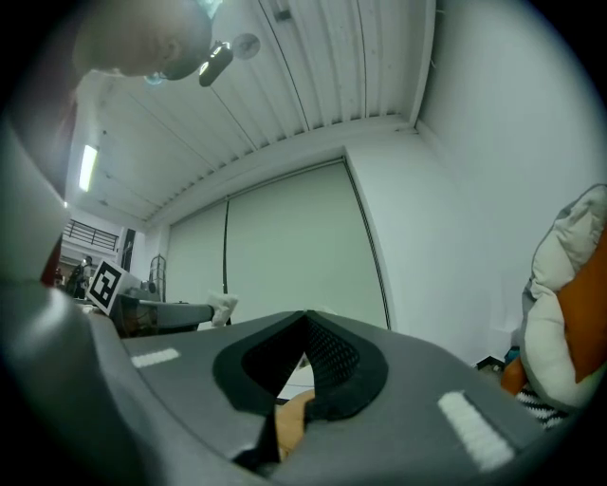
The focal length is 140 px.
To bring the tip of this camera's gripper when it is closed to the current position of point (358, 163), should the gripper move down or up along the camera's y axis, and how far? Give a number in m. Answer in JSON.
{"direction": "up", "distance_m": 0.852}

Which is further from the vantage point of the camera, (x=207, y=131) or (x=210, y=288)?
(x=210, y=288)

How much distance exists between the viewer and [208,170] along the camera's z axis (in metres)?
1.83

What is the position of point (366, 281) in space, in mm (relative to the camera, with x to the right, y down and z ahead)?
(555, 362, 1201)

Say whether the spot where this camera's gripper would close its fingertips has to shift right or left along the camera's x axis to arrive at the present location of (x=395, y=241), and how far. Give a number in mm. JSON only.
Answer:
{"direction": "right", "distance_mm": 733}

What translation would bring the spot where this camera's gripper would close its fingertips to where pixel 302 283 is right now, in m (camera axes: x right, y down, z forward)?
(-0.020, 0.361, 1.262)

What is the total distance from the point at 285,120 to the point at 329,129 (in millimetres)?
542

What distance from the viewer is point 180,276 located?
1.98 m

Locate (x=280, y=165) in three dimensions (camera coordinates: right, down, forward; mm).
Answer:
(-309, -952, 1667)

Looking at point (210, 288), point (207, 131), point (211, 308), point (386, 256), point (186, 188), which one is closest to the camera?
point (211, 308)

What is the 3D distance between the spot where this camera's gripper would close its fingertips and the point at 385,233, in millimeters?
1175

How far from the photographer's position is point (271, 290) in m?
1.44

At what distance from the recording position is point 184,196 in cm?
205.7

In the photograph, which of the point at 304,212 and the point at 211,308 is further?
the point at 304,212

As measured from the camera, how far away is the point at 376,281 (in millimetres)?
1176

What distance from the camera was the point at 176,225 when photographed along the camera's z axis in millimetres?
2448

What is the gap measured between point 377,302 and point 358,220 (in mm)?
791

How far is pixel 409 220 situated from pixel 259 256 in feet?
5.06

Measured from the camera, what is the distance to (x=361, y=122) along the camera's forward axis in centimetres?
135.8

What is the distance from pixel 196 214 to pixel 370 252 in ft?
9.40

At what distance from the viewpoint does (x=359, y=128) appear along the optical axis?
135.4 cm

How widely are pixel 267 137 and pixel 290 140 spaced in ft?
0.96

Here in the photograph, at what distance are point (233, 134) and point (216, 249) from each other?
1.54 meters

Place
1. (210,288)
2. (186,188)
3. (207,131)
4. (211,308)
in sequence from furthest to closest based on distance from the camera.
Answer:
(186,188) > (210,288) > (207,131) > (211,308)

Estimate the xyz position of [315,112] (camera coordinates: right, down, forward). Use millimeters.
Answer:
(120, -1466, 1302)

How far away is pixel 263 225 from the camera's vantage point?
170.2cm

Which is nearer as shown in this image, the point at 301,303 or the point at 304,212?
the point at 301,303
